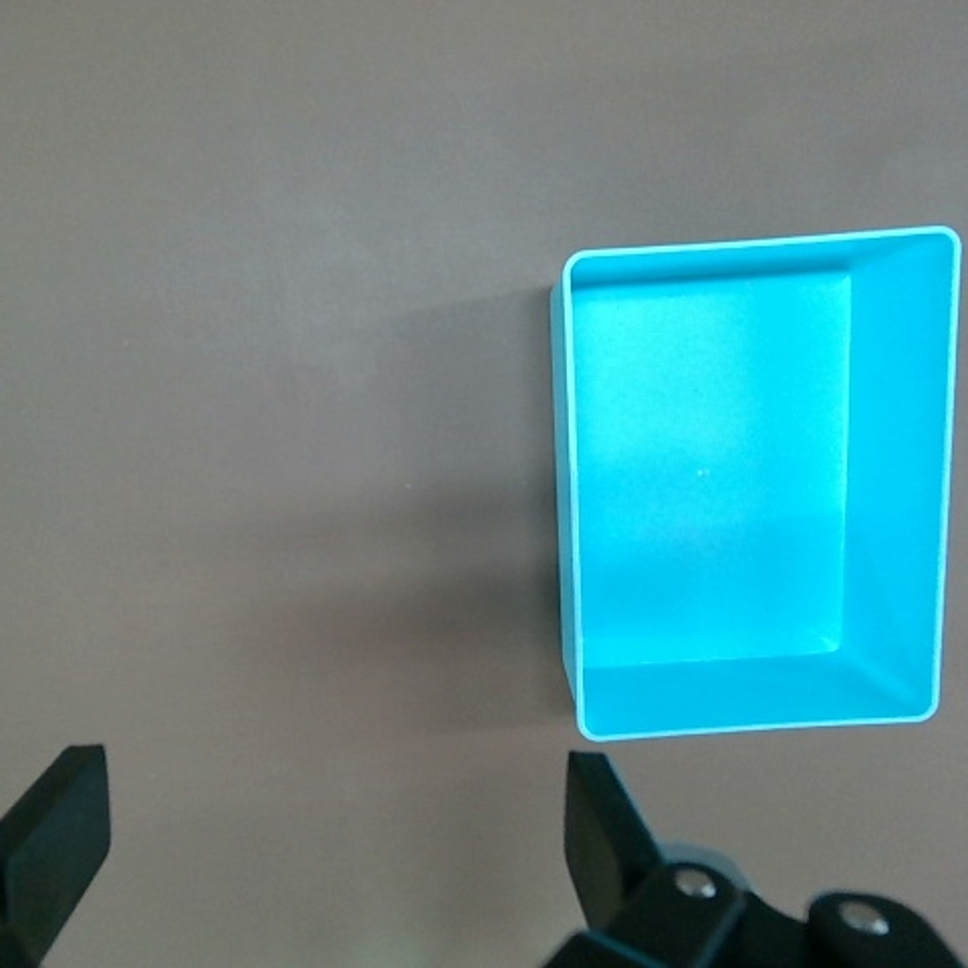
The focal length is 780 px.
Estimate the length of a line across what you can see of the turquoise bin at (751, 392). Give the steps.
Real size ≈ 31.4 cm
Edge pixels: (753, 240), (771, 727)
Size in the image = √((771 - 753)² + (727 - 240)²) = 487 px
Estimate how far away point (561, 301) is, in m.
0.473
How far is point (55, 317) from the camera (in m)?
0.579
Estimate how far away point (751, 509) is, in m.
0.579
